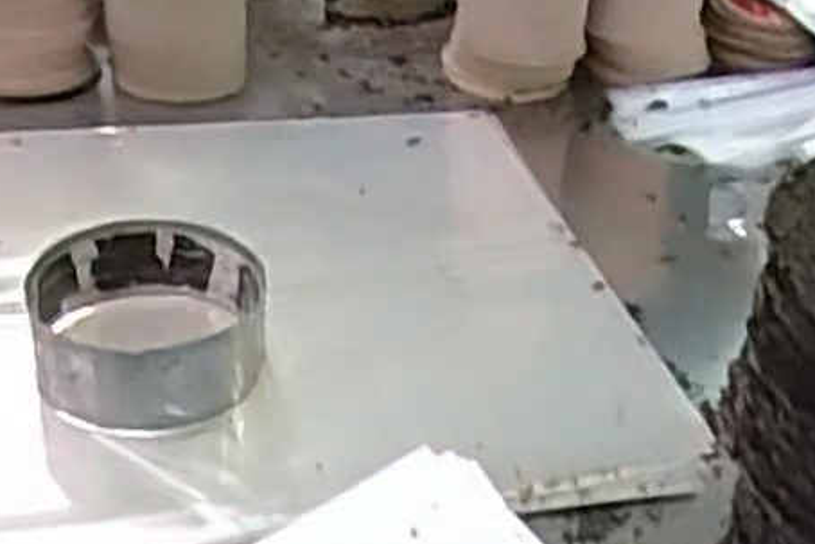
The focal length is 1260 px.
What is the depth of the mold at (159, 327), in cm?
100.7
